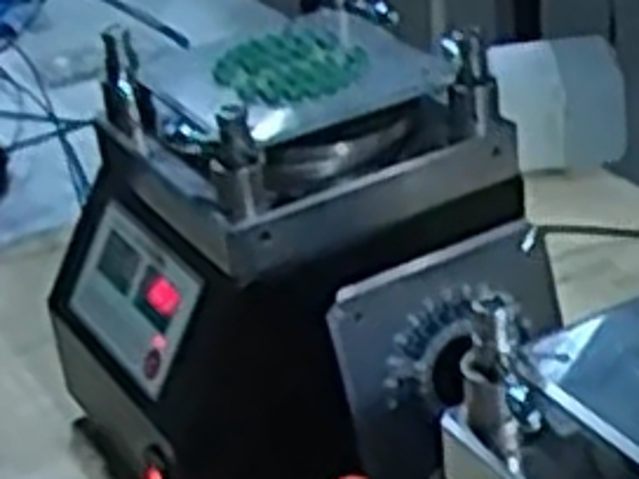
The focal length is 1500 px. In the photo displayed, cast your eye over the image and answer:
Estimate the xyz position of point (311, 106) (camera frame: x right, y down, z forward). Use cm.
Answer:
(-0.5, -9.0, 102.1)

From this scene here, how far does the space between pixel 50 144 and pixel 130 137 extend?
0.478m

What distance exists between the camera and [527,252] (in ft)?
3.393

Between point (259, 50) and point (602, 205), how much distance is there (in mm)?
531

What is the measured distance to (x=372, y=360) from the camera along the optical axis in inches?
38.97

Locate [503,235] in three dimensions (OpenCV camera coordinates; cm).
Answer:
(12.7, -0.3, 102.1)

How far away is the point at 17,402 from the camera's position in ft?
4.002

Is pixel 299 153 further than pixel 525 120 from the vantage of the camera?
No

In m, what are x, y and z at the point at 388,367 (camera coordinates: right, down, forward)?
(0.046, 0.085, 0.992)

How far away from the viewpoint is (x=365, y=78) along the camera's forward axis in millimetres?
1038

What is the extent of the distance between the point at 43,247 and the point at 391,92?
17.35 inches

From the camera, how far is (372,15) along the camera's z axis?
112.5cm

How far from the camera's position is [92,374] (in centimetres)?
115.1

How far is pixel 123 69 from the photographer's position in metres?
1.052

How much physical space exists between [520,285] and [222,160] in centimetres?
24.4

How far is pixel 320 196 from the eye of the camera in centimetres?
94.6

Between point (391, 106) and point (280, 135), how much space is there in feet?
0.254

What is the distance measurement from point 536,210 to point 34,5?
71.4 cm

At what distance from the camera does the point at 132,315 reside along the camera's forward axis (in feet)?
3.490
